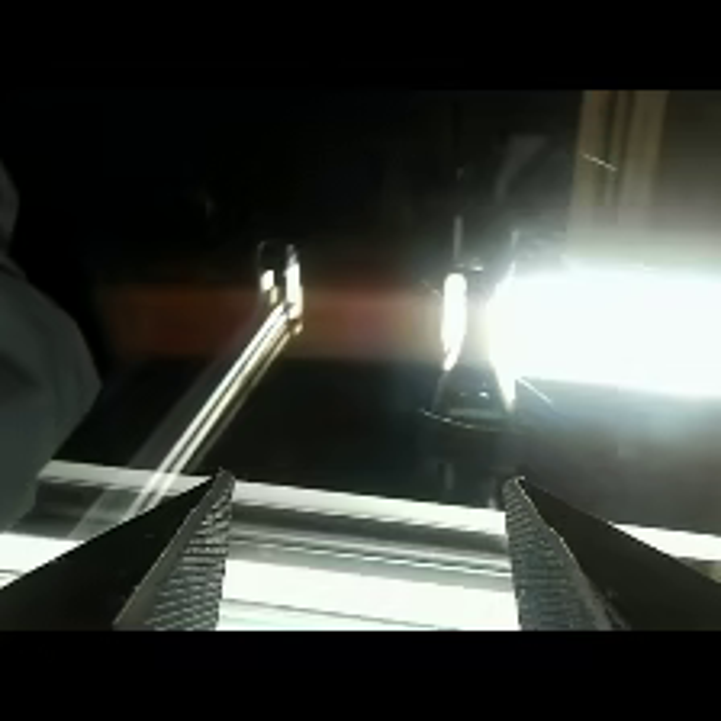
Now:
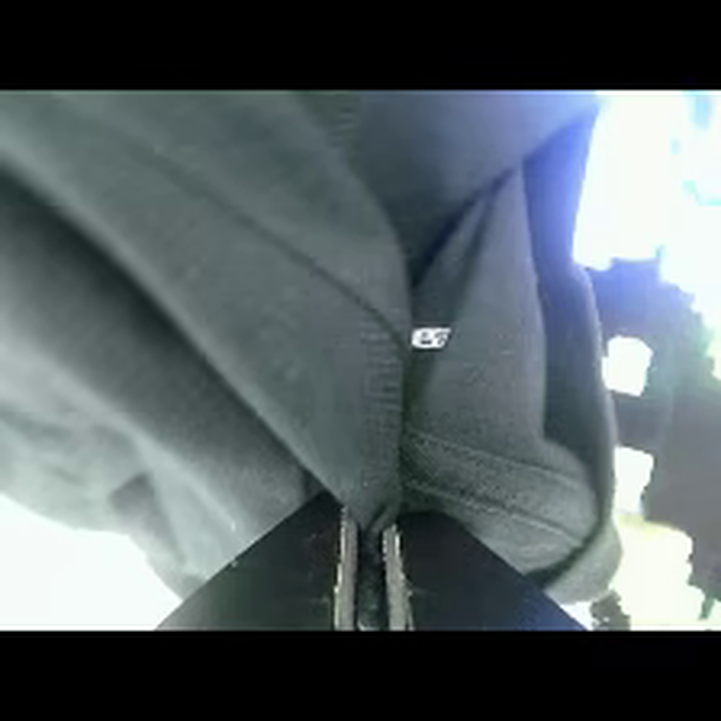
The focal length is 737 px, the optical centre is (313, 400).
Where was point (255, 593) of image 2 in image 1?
on the gripper
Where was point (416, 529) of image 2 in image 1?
on the gripper
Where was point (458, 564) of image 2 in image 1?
on the gripper
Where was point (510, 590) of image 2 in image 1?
on the gripper
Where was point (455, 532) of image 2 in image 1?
on the gripper
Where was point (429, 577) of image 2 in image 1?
on the gripper
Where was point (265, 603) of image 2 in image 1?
on the gripper
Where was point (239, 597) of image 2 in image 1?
on the gripper
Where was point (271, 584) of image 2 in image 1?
on the gripper
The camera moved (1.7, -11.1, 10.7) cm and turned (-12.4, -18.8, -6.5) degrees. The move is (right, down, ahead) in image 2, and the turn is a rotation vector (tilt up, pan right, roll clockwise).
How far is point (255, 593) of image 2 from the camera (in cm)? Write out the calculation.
Match in image 1: it moves with the camera, so can't triangulate
Depth ≈ 11.3 cm
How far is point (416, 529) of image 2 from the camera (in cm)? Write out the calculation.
Match in image 1: it moves with the camera, so can't triangulate
Depth ≈ 14.3 cm
